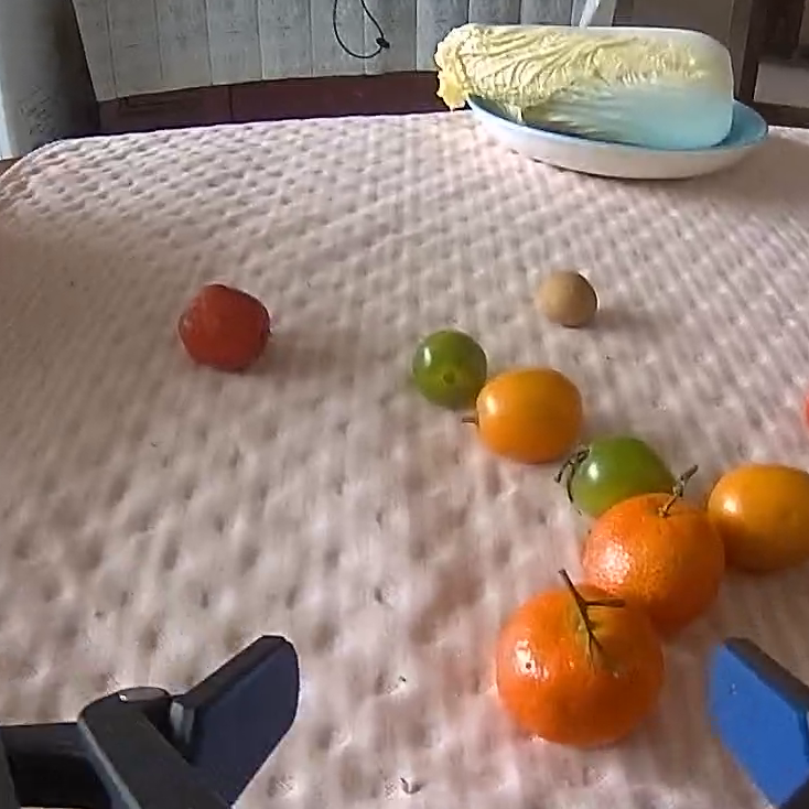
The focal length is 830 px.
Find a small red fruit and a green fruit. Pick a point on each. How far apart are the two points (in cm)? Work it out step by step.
Small red fruit: at (223, 327), depth ≈ 29.1 cm
Green fruit: at (450, 367), depth ≈ 28.2 cm
Gap across the image ≈ 8.7 cm
Depth gap = 29.1 - 28.2 = 0.9 cm
Total distance = sqrt(gap across the image^2 + depth gap^2) = sqrt(8.7^2 + 0.9^2) = 8.7 cm
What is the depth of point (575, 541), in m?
0.244
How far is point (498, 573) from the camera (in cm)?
23.3
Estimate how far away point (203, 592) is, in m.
0.221
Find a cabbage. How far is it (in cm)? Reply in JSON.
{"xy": [608, 84], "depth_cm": 47.3}
